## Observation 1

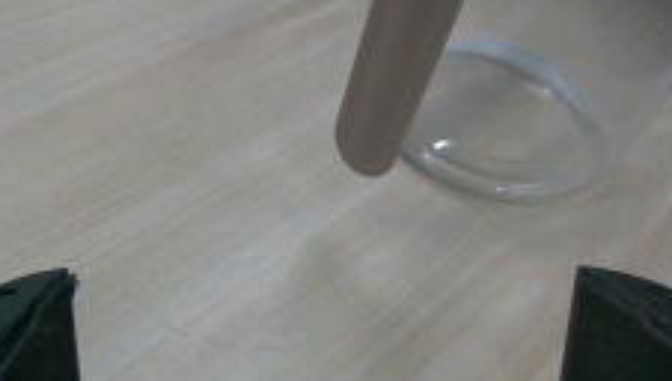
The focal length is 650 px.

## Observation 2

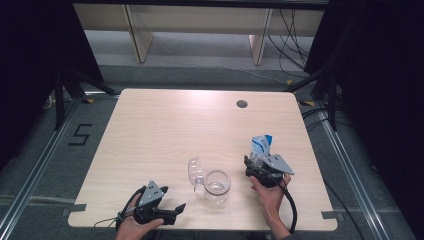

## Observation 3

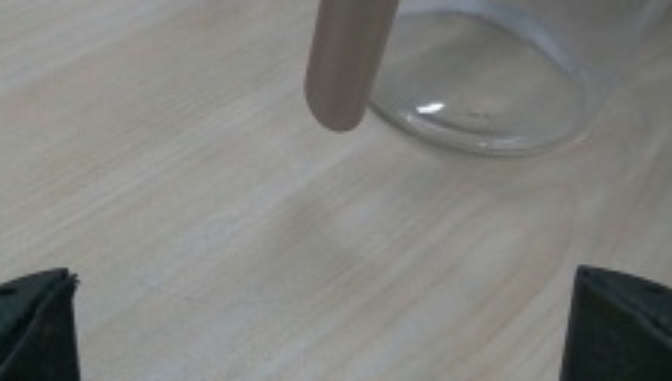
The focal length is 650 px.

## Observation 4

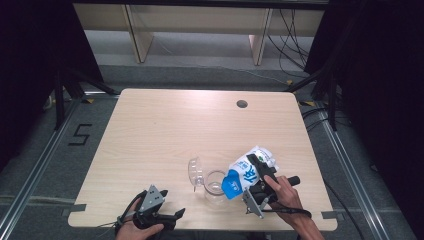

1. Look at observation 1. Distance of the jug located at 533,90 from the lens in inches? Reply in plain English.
Close to 6.5 inches.
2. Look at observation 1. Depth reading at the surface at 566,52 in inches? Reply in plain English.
That's 6.2 inches.
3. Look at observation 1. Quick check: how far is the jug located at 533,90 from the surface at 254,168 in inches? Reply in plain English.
2.9 inches
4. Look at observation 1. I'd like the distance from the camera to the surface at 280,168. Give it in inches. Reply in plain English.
Its depth is about 7.2 inches.
